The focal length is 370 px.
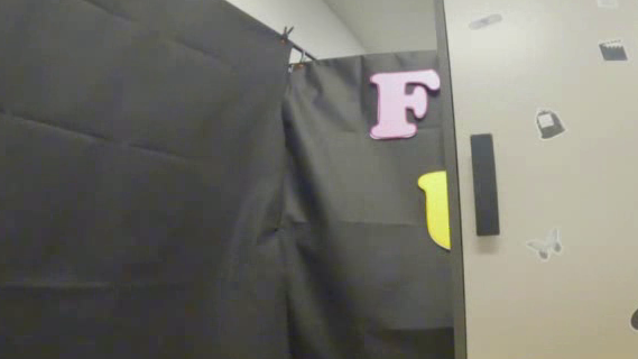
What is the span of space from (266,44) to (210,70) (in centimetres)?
45.6

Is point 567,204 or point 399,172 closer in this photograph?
point 567,204

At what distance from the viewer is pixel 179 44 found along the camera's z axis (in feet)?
4.300

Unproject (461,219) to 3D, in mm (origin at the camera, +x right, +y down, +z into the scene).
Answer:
(201, 65, 478)

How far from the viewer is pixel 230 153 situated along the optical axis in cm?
145.1

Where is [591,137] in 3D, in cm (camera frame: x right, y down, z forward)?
(37.5, -7.2, 39.3)

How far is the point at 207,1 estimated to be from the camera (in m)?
1.433

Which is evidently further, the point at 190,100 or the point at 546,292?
the point at 190,100

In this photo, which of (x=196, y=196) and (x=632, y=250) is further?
(x=196, y=196)

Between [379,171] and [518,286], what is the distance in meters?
0.891

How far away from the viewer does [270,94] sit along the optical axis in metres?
1.640

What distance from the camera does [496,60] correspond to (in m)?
0.494

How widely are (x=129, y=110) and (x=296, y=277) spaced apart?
2.888 feet

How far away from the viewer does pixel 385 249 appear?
116.1 centimetres

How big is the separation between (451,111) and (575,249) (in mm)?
302

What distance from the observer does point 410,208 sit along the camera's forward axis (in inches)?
46.87

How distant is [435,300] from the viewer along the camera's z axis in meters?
1.042

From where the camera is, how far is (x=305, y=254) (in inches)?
50.25

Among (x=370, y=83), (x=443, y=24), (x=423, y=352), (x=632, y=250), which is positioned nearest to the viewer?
(x=632, y=250)

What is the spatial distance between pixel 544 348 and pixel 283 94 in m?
1.534

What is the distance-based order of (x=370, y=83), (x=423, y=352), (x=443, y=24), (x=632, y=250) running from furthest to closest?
(x=370, y=83) > (x=423, y=352) > (x=443, y=24) > (x=632, y=250)

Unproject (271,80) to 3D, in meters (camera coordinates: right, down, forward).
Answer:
(-0.252, -0.548, 1.713)

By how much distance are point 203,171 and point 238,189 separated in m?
0.177
